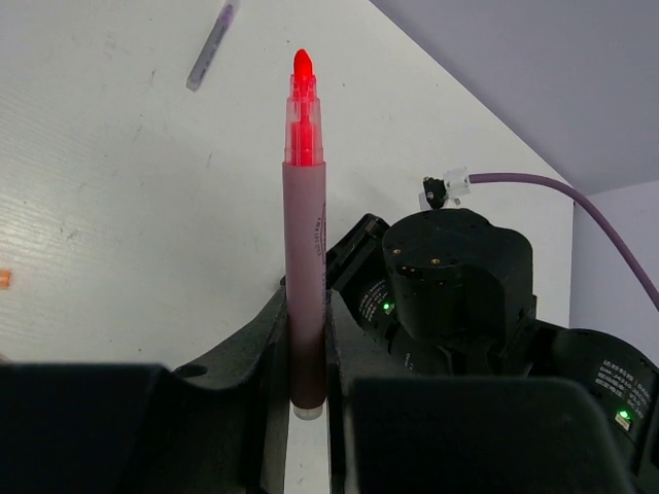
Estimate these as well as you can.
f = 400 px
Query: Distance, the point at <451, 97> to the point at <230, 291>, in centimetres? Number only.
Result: 46.8
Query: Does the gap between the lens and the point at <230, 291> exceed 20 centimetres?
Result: Yes
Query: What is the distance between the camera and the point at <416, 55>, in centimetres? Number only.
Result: 58.8
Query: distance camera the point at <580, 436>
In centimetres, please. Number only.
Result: 3.1
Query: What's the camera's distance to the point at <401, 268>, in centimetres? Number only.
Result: 19.7
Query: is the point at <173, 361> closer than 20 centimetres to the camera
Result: No
